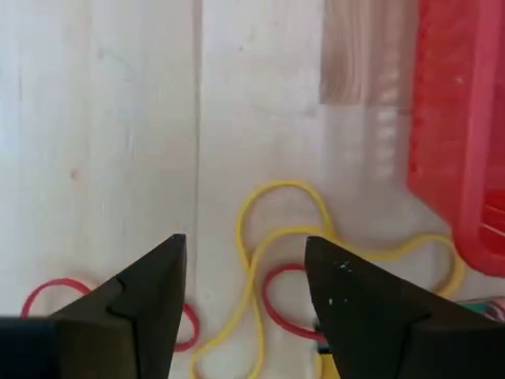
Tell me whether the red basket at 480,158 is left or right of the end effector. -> right
